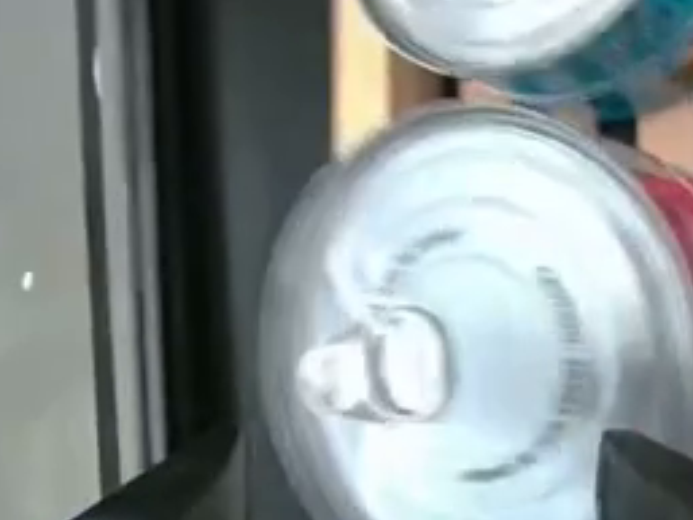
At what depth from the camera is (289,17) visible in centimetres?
31.6

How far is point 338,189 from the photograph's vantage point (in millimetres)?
154

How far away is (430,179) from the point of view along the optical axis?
14.4 cm

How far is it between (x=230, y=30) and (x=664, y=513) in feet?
0.93

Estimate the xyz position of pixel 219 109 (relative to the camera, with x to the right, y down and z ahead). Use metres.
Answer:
(-0.048, -0.057, 0.336)

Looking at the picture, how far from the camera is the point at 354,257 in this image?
0.488ft

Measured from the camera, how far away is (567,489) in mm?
130

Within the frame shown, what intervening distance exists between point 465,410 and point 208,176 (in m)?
0.22

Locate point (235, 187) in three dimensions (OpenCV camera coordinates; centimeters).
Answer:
(-4.1, -2.7, 32.9)

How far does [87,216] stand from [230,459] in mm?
296

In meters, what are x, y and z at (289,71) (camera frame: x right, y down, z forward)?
(-0.020, -0.067, 0.315)

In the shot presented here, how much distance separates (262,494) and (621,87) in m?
0.19

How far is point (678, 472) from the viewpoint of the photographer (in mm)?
88

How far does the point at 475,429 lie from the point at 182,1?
0.27m

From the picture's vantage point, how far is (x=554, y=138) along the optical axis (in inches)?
5.39

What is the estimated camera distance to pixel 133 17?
1.149ft

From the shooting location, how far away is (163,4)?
349mm
